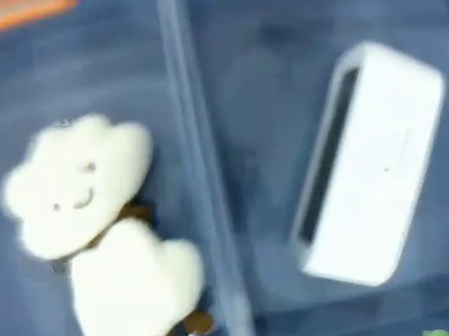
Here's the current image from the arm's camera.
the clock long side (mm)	135
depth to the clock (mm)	243
